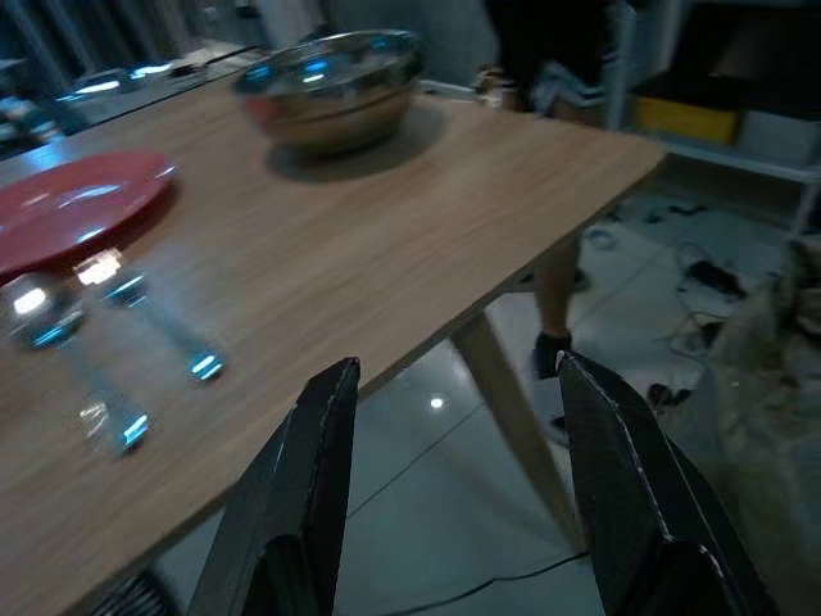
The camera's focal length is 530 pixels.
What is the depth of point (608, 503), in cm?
8.0
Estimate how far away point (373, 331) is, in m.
0.309
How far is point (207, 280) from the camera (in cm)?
39.1
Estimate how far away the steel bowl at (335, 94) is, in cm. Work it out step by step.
True size ≈ 15.7 cm
Opposite edges: (251, 119), (421, 69)
Size in the image = √((421 − 251)² + (119 − 69)²) = 177 px
Distance = focal length × true size / size in the image = 530 × 15.7 / 177 = 47.0 cm
